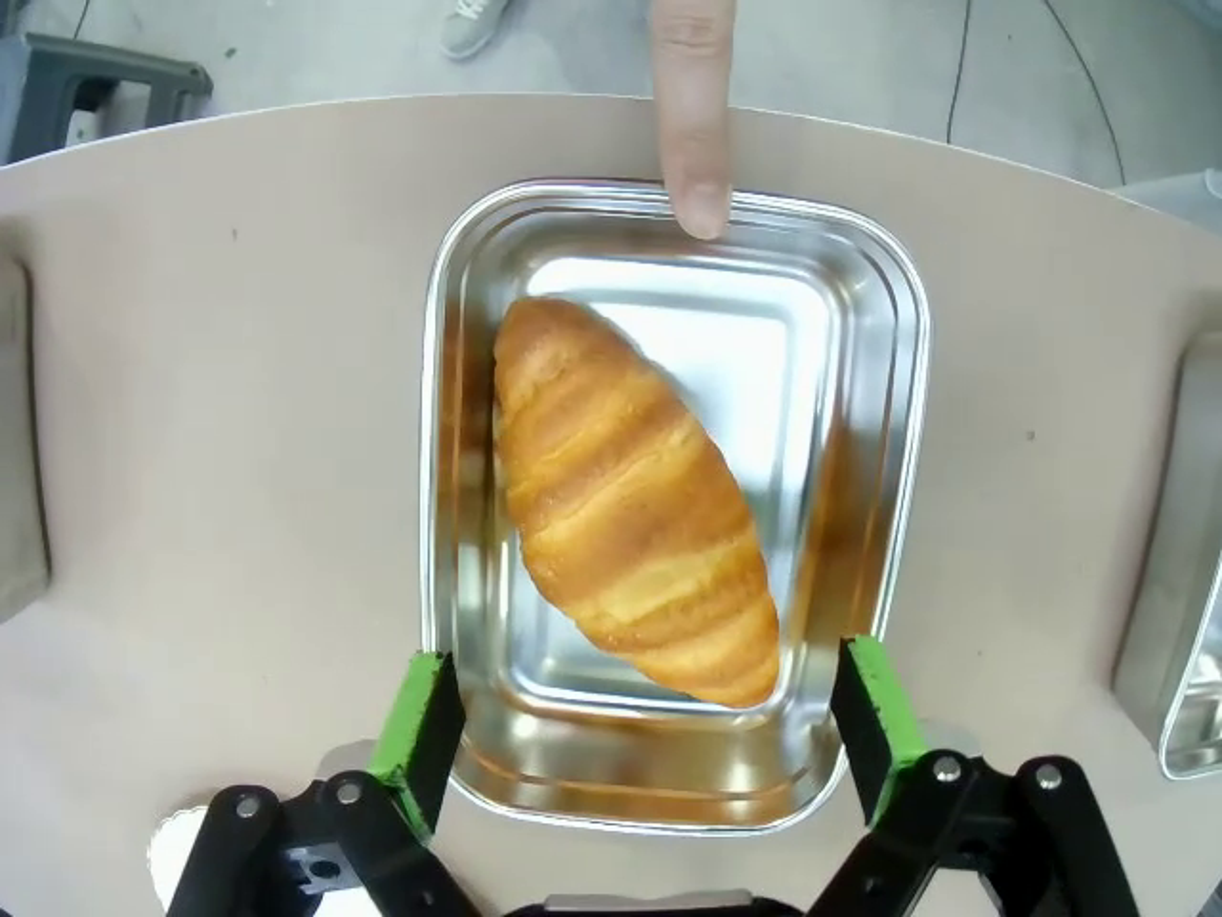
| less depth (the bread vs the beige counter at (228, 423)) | The bread. |
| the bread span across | 7 cm. |
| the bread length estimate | 14 cm. |
